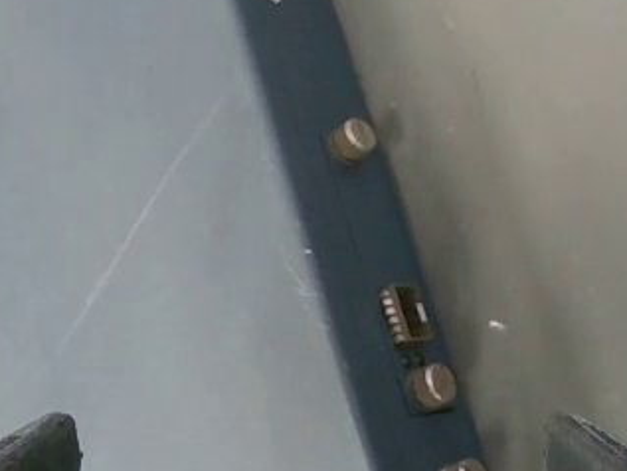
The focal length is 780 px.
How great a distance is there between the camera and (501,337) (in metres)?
0.192

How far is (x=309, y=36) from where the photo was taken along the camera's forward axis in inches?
8.35

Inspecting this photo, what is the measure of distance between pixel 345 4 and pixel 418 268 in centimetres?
8.7

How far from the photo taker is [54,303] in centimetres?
27.7

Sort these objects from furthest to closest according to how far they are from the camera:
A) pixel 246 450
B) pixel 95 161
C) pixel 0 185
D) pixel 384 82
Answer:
1. pixel 0 185
2. pixel 95 161
3. pixel 384 82
4. pixel 246 450

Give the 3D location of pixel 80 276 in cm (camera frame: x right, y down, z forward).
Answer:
(-7.9, 1.4, 26.4)

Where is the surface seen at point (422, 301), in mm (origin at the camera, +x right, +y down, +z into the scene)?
(27, 17, 193)

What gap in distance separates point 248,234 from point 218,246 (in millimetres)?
13

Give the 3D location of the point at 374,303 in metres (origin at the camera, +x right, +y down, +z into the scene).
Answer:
(0.014, 0.016, 0.180)

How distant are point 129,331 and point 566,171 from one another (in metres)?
0.137

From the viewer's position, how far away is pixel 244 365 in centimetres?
19.8

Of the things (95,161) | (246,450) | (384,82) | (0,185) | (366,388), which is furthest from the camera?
(0,185)

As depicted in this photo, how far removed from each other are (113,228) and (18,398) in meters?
0.099

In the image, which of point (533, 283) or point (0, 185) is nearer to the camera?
point (533, 283)

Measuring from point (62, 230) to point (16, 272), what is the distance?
0.138 feet

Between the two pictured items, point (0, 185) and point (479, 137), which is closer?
point (479, 137)

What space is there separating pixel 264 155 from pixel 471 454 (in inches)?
3.46

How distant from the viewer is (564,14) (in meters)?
0.184

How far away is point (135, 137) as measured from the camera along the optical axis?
0.784 ft

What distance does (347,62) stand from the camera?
0.218 m

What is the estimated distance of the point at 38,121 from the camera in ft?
0.948

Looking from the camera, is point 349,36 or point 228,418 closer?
point 228,418

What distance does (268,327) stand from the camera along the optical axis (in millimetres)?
192
